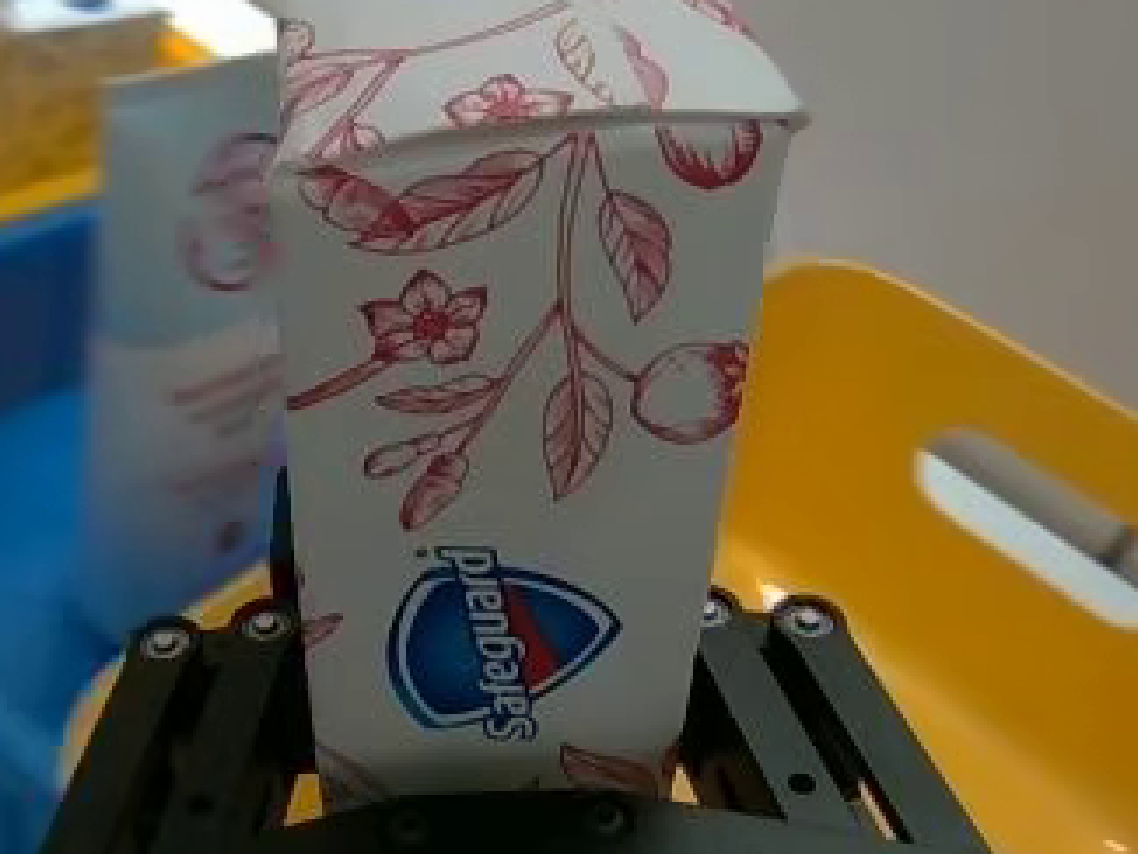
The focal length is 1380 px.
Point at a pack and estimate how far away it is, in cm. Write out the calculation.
Pixel: (516, 393)
Edges: (279, 315), (758, 303)
Size in the image = sqrt((758 - 279)**2 + (315 - 303)**2) = 479 px
Actual size ~ 3.6 cm
Depth = focal length * actual size / size in the image = 1380 * 3.6 / 479 = 10.4 cm
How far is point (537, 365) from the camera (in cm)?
10.3
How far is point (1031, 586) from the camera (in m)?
0.335
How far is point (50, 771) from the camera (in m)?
0.264
